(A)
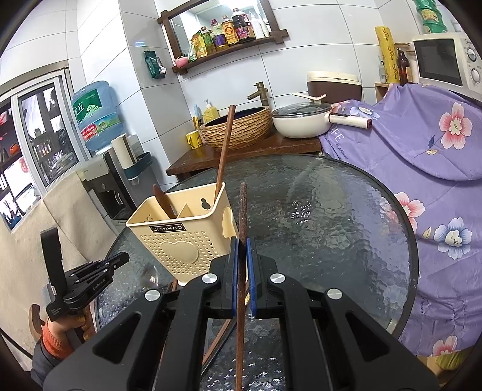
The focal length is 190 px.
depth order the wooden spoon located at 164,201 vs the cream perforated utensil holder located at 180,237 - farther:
The wooden spoon.
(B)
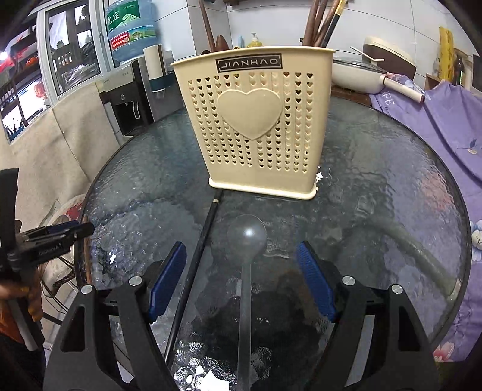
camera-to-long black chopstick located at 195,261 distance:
161 mm.
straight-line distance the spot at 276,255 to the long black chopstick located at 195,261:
74 mm.
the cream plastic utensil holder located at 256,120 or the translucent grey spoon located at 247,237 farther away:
The translucent grey spoon.
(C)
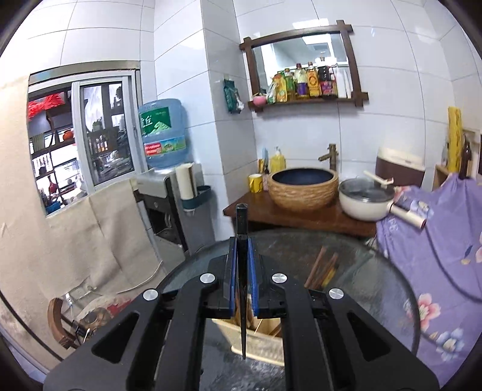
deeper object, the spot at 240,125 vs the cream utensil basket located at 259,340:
The spot at 240,125.
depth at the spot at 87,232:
777 mm.
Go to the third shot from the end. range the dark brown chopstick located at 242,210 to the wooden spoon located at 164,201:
164 mm.
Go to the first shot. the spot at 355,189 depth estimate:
382 mm.
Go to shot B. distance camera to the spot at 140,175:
288 mm.
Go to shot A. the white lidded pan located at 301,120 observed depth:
664 mm.
